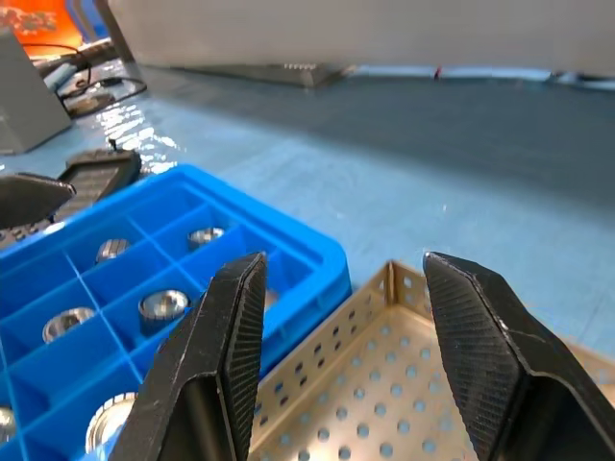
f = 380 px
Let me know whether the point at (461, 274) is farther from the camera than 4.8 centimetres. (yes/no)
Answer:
Yes
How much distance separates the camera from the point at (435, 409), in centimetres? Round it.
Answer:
It's 19 centimetres away.
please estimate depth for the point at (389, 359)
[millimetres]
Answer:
Its depth is about 214 millimetres.
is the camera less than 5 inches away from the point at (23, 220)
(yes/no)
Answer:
No
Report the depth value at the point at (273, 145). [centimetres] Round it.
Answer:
I'd estimate 47 centimetres.
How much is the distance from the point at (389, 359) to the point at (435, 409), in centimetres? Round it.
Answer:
Roughly 3 centimetres.
